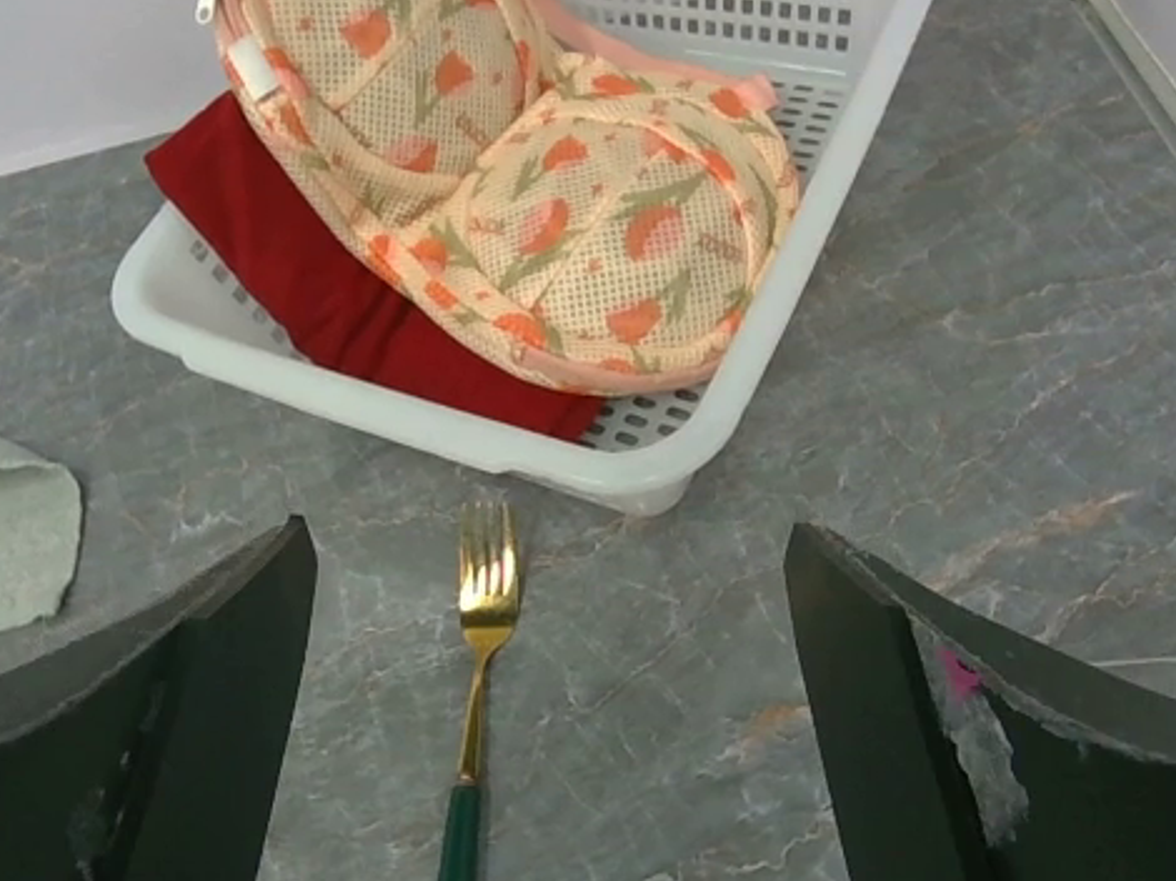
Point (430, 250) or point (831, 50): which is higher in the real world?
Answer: point (430, 250)
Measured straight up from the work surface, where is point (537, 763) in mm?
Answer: approx. 0 mm
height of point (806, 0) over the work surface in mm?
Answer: approx. 44 mm
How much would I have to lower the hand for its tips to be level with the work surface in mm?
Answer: approx. 226 mm
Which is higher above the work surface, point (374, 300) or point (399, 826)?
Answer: point (374, 300)
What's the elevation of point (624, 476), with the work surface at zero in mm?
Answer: approx. 106 mm
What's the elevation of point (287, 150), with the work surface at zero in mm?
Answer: approx. 109 mm
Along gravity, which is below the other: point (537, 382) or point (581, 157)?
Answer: point (537, 382)
